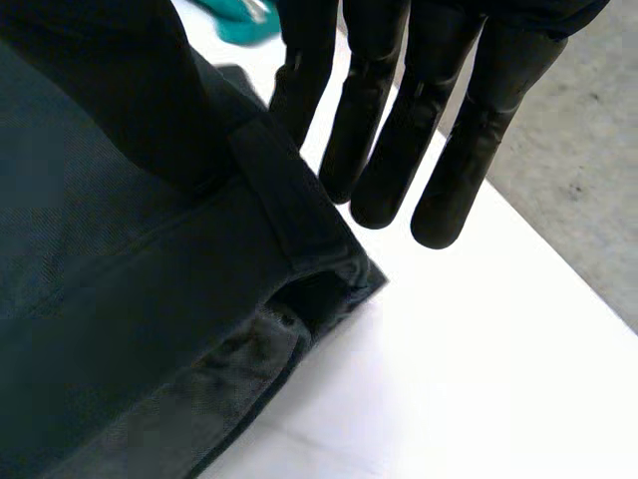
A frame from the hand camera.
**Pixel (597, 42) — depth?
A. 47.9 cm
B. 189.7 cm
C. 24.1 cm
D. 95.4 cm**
A

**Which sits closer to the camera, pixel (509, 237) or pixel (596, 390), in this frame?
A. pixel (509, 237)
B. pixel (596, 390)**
B

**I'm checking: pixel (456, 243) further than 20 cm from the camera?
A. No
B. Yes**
B

